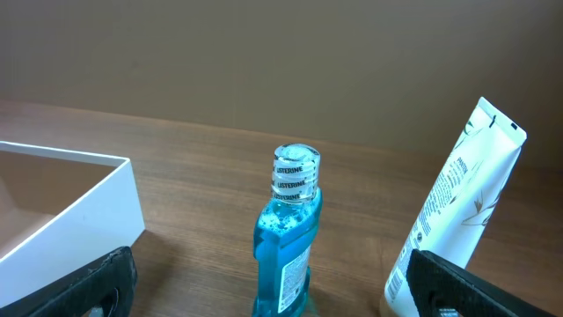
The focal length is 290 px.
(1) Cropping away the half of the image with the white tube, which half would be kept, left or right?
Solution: Left.
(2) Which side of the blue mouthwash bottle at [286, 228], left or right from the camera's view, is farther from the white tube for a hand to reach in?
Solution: Left.
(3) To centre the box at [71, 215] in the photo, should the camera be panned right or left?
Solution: Left.
